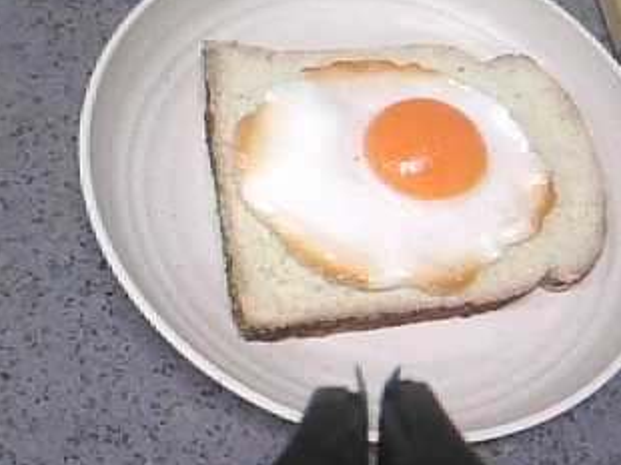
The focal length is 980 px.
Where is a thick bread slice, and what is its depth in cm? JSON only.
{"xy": [281, 299], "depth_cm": 29.9}
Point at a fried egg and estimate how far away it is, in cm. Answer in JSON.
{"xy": [389, 173], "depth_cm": 32.0}
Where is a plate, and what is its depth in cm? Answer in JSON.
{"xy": [513, 365], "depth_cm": 31.5}
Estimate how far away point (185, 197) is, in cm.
32.6
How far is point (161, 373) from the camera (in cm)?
29.7
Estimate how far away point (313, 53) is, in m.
0.348
